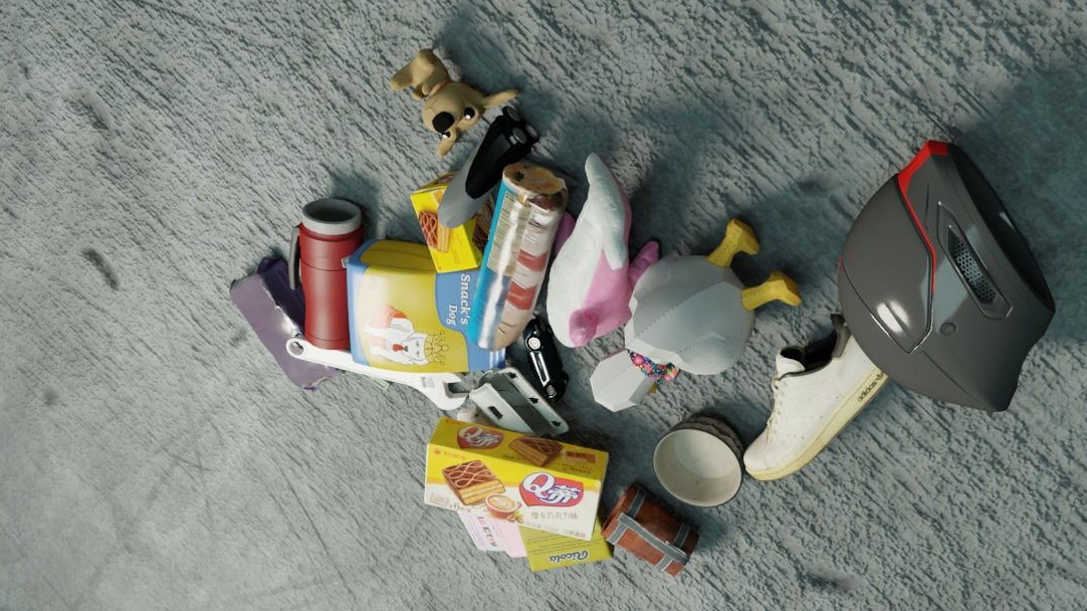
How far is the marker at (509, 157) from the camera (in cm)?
110.2
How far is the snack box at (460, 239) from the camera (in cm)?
113.7
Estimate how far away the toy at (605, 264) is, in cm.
106.4
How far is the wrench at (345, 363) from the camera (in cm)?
131.7
